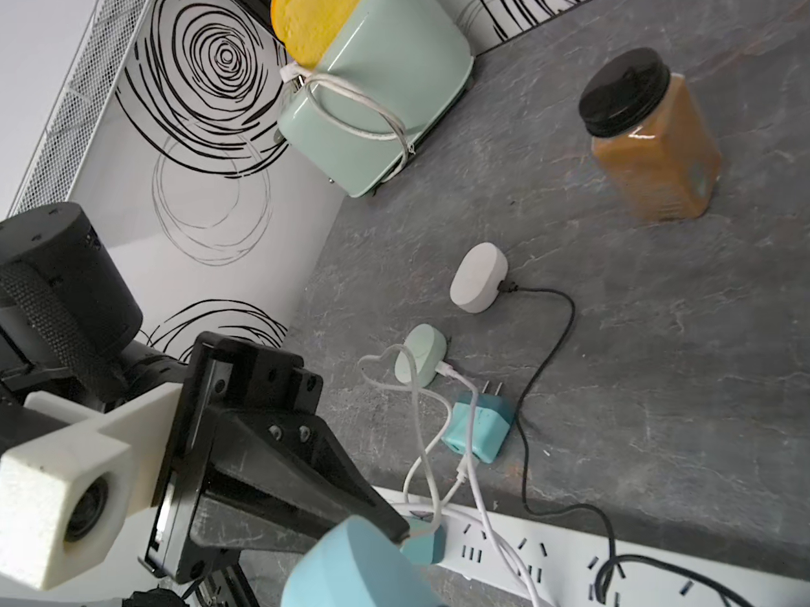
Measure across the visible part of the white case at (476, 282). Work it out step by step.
True size ≈ 6.6 cm
Opposite edges: (464, 309), (495, 246)
Size in pixels = √((495 − 464)² + (309 − 246)²) = 70 px
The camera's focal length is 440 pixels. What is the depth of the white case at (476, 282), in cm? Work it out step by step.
Depth = focal length × true size ÷ size in pixels = 440 × 6.6 ÷ 70 = 41.5 cm
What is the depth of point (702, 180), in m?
0.302
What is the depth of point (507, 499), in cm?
31.2
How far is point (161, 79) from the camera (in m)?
0.649
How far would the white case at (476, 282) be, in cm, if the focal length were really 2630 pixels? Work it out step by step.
Depth = focal length × true size ÷ size in pixels = 2630 × 6.6 ÷ 70 = 248.0 cm
